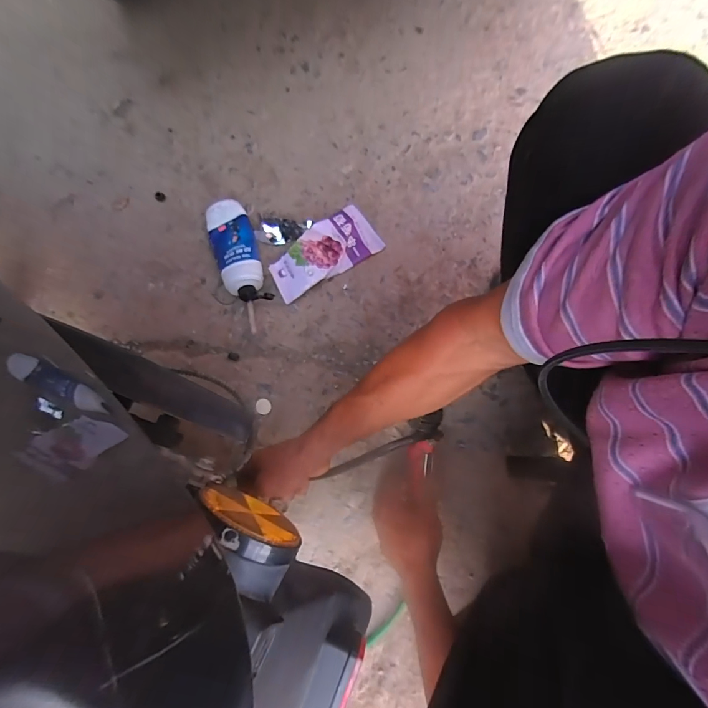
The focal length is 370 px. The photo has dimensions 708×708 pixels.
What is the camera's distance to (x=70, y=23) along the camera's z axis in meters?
0.760

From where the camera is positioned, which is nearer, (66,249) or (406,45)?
(66,249)

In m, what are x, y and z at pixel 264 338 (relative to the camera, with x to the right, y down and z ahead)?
(-0.152, -0.026, 0.625)

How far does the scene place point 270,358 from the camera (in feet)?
2.030

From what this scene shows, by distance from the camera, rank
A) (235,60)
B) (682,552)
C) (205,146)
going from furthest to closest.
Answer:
(235,60)
(205,146)
(682,552)

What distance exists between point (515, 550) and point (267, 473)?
0.398m

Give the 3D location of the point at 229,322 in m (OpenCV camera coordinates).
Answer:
(-0.213, -0.054, 0.629)

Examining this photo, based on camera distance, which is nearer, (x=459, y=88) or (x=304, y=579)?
(x=304, y=579)

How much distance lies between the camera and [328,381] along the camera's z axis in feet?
2.005

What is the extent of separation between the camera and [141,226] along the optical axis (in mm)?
663

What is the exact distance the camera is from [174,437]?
16.56 inches

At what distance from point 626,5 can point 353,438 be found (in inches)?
42.47

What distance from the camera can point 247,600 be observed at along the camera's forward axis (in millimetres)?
159

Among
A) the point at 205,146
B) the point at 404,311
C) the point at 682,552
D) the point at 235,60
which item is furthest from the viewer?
the point at 235,60

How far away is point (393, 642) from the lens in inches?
21.26

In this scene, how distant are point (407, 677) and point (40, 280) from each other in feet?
2.871

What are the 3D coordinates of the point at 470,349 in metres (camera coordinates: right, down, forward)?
(0.106, -0.004, 0.337)

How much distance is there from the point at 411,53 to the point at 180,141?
0.493 metres

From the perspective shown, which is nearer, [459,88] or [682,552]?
[682,552]

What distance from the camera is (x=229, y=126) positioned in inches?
27.99

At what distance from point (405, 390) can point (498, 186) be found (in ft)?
1.703

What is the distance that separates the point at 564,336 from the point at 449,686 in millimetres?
276

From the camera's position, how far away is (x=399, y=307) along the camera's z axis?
63.4cm
